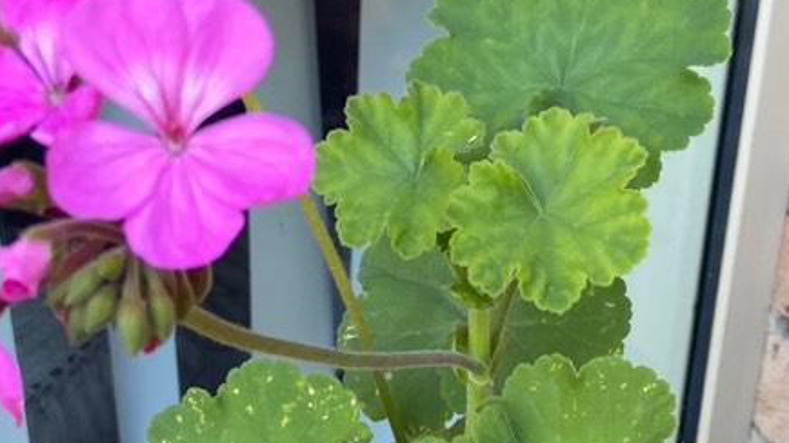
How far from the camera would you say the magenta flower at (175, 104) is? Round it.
14 in
